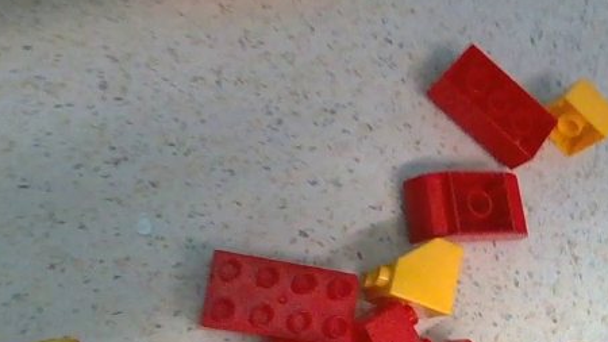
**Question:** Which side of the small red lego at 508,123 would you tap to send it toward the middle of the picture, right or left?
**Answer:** Right.

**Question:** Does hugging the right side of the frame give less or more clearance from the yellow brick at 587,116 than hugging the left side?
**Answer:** Less.

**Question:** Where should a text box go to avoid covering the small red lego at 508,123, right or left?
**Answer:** Left.

